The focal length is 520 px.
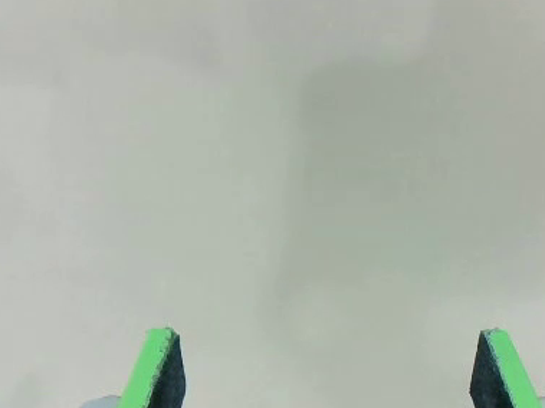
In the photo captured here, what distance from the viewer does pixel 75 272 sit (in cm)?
32.1

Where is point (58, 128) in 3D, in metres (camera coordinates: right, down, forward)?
(-0.134, -0.047, 0.303)

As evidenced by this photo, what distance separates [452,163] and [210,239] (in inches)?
6.19

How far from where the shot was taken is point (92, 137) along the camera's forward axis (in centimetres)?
30.4

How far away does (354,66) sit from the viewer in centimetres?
29.7

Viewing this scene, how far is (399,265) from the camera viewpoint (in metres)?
0.322

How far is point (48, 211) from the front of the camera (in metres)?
0.313

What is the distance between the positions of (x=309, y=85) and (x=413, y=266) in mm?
132

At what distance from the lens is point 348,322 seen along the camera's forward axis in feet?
1.081

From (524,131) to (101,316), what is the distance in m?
0.303

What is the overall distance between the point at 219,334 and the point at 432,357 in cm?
14.6

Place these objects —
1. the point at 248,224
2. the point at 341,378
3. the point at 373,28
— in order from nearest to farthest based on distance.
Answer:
the point at 373,28 < the point at 248,224 < the point at 341,378

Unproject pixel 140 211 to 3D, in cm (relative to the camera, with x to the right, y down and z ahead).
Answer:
(-8.2, 0.5, 31.4)

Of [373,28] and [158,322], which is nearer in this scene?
[373,28]

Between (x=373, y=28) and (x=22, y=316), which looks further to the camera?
(x=22, y=316)

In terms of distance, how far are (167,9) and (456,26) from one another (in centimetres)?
17.5

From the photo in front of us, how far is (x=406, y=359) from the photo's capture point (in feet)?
1.103

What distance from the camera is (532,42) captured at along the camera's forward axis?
0.959 ft

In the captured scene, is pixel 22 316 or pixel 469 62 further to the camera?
pixel 22 316

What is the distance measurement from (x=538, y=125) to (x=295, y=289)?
191 mm

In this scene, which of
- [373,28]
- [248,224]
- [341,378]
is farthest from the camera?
[341,378]

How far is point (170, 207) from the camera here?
1.028ft

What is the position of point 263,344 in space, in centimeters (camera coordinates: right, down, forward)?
(-0.7, 9.2, 33.2)
